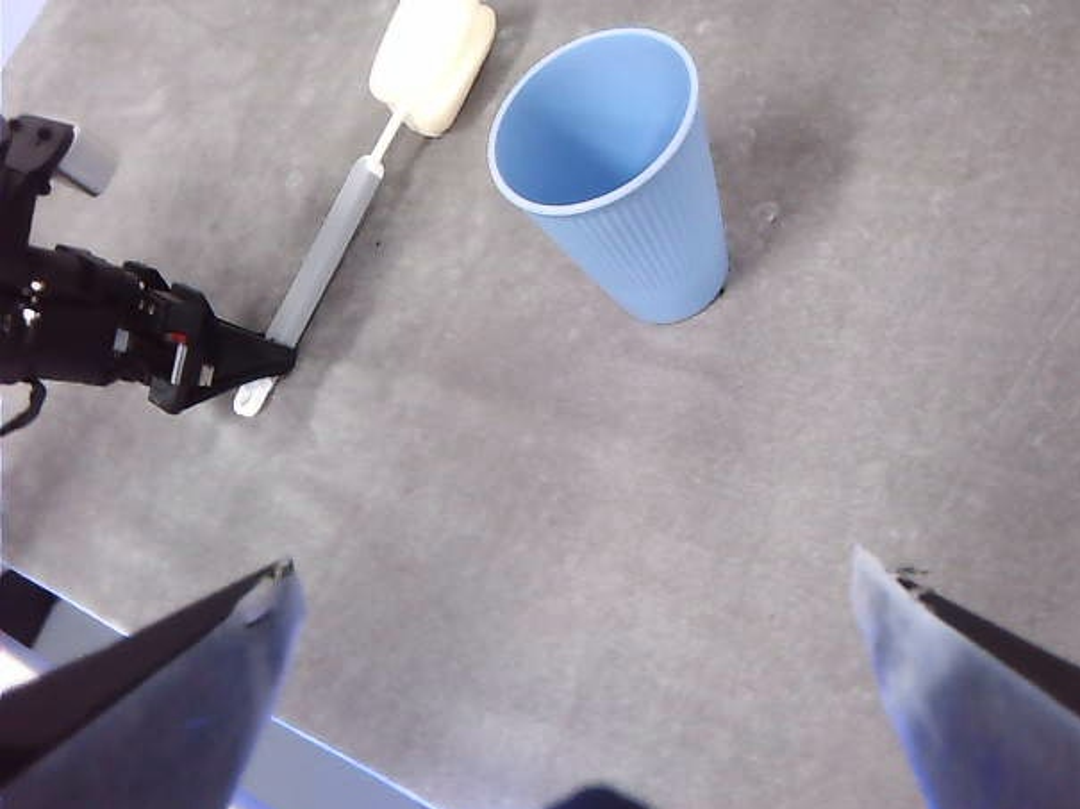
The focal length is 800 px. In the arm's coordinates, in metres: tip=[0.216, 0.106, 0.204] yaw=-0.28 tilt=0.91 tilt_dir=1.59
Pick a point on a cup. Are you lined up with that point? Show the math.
Cup: pixel (597, 143)
Spot straight below the gripper: (767, 732)
Gap right in the image ~ -0.041 m
Gap up in the image ~ 0.233 m
Image right, in the arm's axes = (cos(yaw), sin(yaw)) = (cos(-0.28), sin(-0.28)) = (0.961, -0.276)
Image up, in the arm's axes = (-sin(yaw), cos(yaw)) = (0.276, 0.961)
Move = gap right * image right + gap up * image up = -0.041 * (0.961, -0.276) + 0.233 * (0.276, 0.961) = (0.025, 0.235) m
Goal = tip + move = (0.216, 0.106) + (0.025, 0.235) = (0.241, 0.341) m
Length of the move = sqrt(0.025**2 + 0.235**2) = 0.236 m
Lined up (within 0.02 m)? 0.236 >= 0.02, so no
